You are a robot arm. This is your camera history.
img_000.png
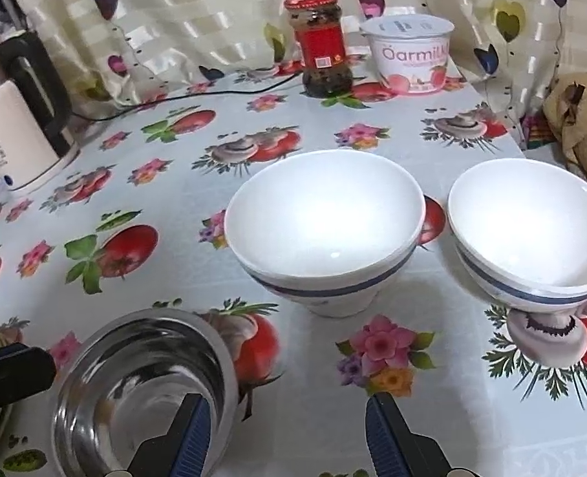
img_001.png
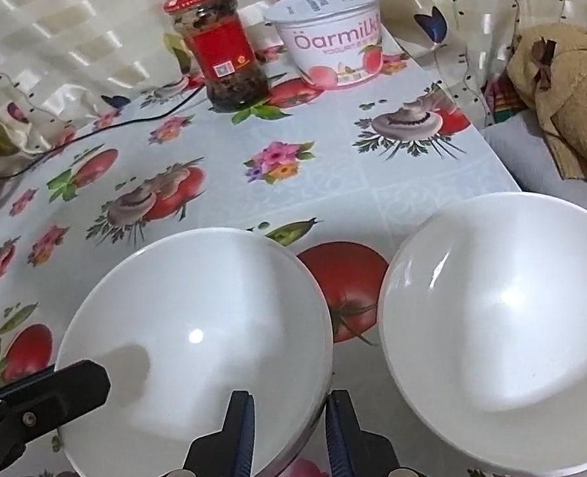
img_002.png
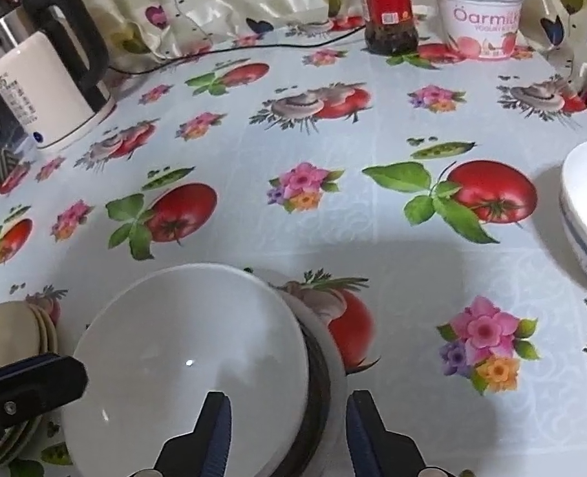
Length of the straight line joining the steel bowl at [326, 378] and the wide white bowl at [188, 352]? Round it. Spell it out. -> seven centimetres
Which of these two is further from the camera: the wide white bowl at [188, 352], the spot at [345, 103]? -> the spot at [345, 103]
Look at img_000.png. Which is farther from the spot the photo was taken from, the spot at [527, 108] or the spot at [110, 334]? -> the spot at [527, 108]
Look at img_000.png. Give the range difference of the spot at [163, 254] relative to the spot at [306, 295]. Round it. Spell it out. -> fourteen centimetres
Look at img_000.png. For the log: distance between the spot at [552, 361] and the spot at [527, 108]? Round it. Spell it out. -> fifty-six centimetres
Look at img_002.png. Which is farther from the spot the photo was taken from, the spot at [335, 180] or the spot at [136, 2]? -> the spot at [136, 2]
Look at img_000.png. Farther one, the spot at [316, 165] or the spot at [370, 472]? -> the spot at [316, 165]
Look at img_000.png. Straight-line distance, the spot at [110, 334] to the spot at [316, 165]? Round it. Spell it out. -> seventeen centimetres
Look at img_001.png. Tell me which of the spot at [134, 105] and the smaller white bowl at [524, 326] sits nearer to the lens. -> the smaller white bowl at [524, 326]
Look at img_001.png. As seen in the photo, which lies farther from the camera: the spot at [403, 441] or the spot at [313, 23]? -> the spot at [313, 23]
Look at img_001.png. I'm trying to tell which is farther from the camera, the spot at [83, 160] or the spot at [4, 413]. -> the spot at [83, 160]
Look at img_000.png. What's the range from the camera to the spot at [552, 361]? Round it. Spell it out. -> nineteen centimetres
